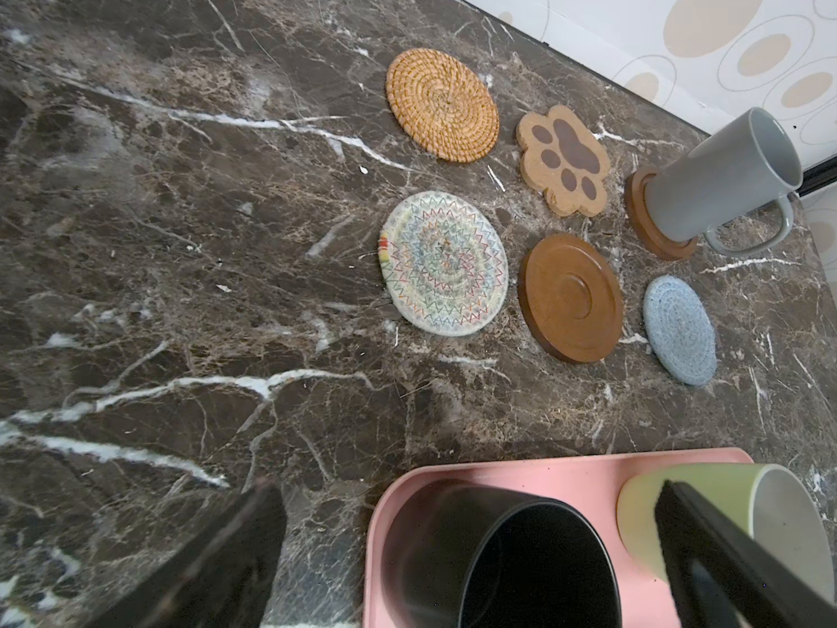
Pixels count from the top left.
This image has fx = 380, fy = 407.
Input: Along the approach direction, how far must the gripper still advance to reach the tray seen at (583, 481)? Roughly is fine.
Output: 133 mm.
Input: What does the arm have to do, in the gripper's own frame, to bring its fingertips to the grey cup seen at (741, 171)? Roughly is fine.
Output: 245 mm right / 25 mm up / 283 mm forward.
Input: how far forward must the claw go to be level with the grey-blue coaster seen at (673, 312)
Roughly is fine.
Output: 278 mm.
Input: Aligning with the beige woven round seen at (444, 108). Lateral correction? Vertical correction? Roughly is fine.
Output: 20 mm left / 73 mm up.
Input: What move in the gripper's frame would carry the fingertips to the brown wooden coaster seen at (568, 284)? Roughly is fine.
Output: 88 mm right / 57 mm down / 239 mm forward.
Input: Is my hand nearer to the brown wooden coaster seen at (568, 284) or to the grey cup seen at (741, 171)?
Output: The brown wooden coaster.
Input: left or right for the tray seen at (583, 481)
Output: Right.
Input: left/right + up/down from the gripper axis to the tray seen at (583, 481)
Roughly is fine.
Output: 86 mm right / 161 mm down.
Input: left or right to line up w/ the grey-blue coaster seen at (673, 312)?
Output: Right.
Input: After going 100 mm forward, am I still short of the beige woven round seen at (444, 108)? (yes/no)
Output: Yes.
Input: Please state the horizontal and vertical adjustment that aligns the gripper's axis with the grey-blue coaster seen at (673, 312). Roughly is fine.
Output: 213 mm right / 107 mm down.
